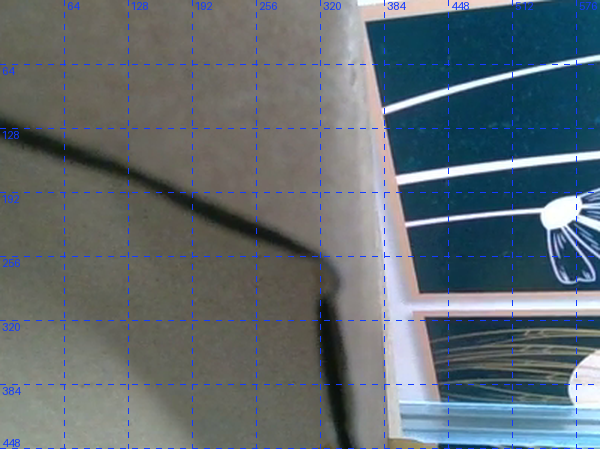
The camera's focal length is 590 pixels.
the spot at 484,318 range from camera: 61.9cm
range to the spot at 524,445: 74.4cm
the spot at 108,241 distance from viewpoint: 11.5cm
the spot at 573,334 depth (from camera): 61.0cm
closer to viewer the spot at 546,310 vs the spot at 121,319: the spot at 121,319
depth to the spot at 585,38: 36.9cm
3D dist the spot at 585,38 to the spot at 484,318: 33.4cm
